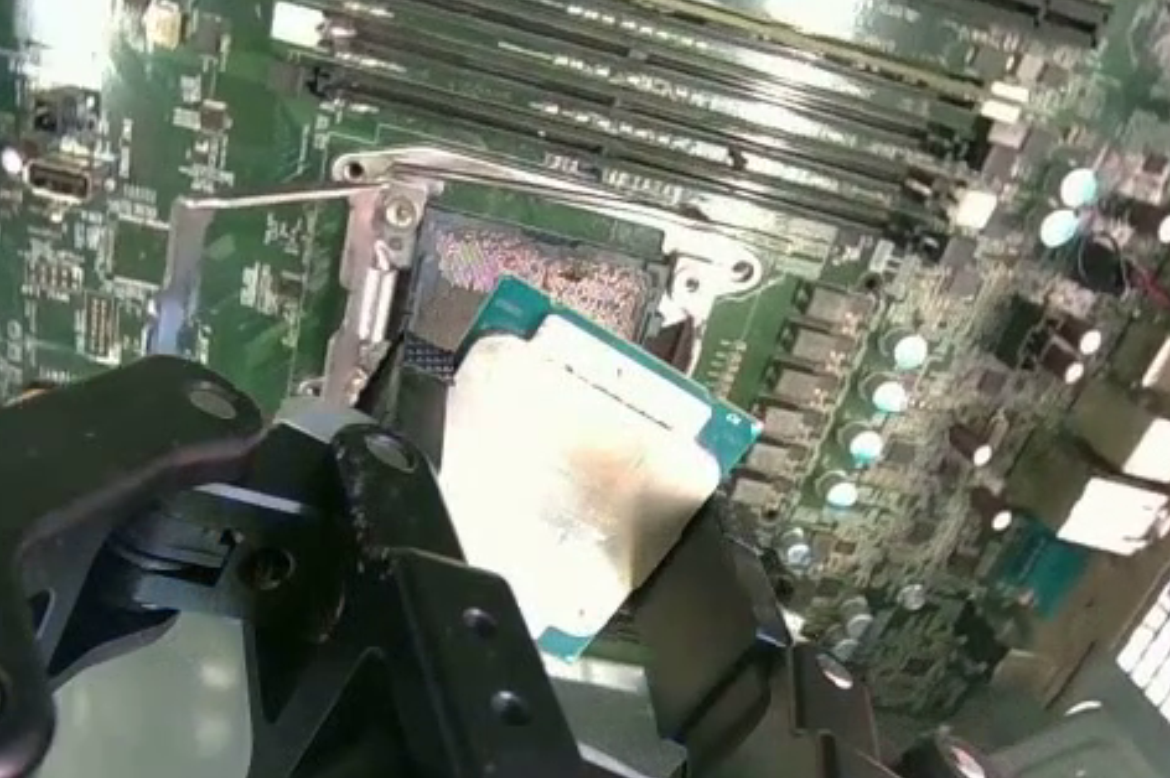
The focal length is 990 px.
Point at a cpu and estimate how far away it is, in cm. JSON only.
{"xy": [578, 484], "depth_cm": 15.0}
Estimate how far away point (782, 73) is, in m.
0.21
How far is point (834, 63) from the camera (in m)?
0.21
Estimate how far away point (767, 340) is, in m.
0.24
